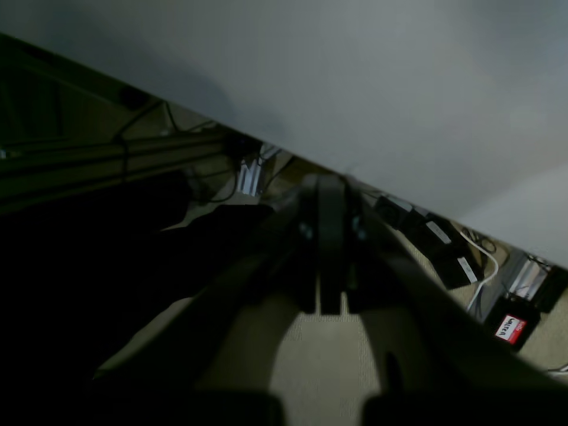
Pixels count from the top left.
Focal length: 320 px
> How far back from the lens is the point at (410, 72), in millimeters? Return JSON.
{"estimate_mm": 154}
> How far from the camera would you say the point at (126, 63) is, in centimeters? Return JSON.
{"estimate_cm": 22.0}
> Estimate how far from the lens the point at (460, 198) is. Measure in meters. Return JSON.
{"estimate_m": 0.156}
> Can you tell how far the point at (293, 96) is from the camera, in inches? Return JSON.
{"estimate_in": 7.2}
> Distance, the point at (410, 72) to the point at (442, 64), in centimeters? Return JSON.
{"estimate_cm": 1.5}
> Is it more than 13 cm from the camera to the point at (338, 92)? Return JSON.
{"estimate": true}
